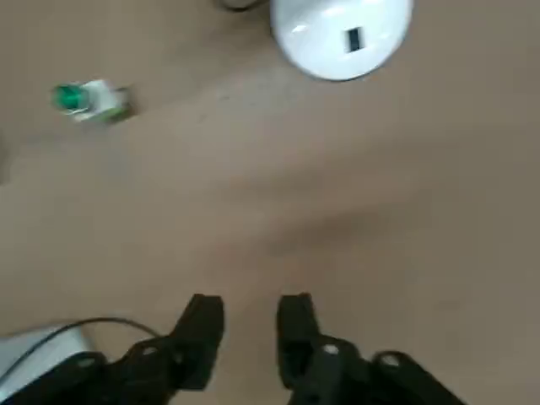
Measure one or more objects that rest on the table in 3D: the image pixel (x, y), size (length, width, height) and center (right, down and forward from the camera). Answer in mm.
small white green bottle: [94, 99], [36, 34, 77], [-179, -104, 336] mm

